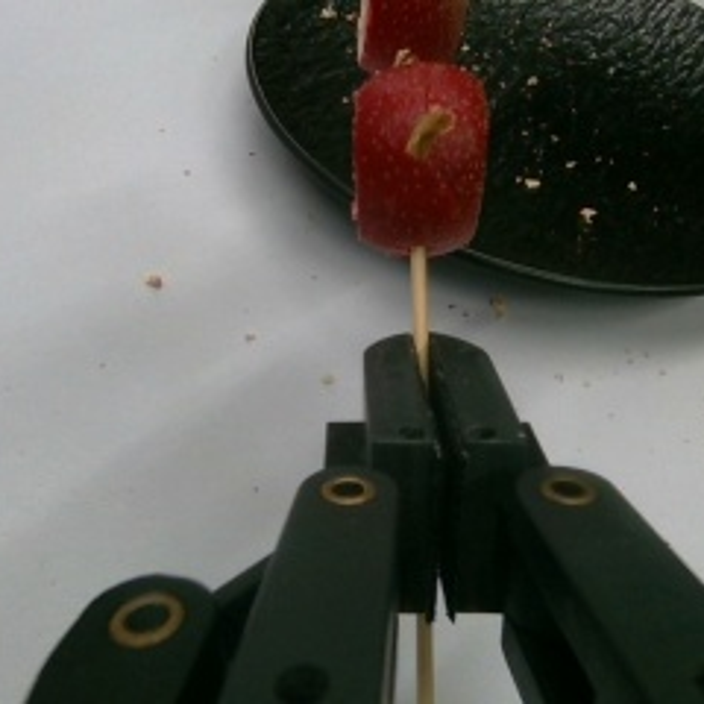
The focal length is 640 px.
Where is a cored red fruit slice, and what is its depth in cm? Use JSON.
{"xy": [420, 107], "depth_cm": 9.1}
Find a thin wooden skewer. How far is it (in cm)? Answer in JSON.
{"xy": [420, 330], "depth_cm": 10.3}
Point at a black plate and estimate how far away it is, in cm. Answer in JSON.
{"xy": [664, 130], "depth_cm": 23.5}
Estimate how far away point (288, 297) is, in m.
0.178
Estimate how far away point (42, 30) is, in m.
0.243
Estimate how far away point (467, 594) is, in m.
0.080
